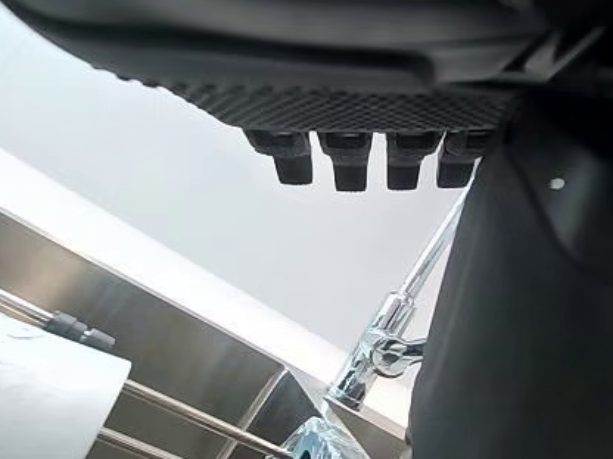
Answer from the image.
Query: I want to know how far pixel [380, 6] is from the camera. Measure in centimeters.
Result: 4.7 centimeters.
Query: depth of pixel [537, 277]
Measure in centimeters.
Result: 5.1 centimeters.
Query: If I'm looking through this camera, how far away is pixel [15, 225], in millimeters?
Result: 441 millimeters.
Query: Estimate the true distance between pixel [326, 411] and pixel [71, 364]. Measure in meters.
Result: 0.248 meters.
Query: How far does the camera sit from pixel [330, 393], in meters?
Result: 0.500 meters.
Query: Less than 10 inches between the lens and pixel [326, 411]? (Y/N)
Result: N.
